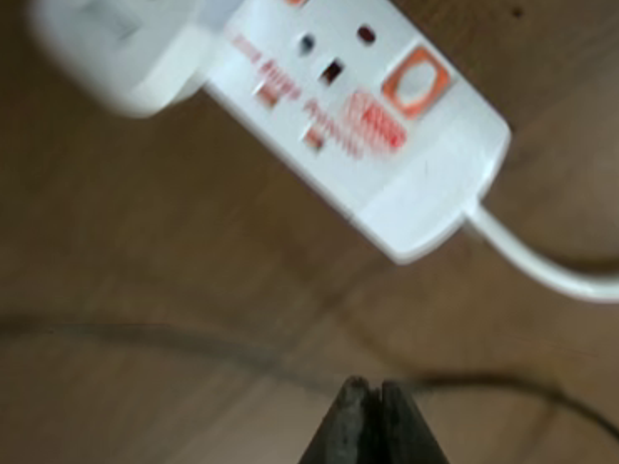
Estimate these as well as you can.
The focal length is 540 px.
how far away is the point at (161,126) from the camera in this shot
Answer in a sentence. I'd say 233 mm.
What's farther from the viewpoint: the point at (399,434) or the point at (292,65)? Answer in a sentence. The more distant is the point at (292,65).
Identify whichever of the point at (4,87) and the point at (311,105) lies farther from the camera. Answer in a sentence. The point at (4,87) is the farther one.
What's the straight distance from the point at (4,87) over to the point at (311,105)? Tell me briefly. Straight line: 137 mm.
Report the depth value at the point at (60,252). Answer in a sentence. The point at (60,252) sits about 267 mm away.
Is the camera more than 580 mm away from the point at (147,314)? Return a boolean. False
